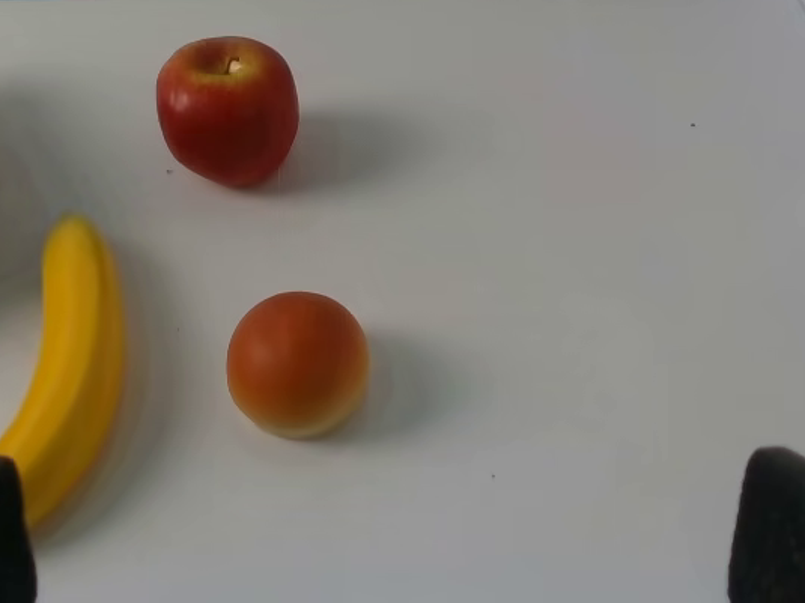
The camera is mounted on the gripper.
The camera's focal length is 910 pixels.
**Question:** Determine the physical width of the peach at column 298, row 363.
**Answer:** Around 6.5 cm

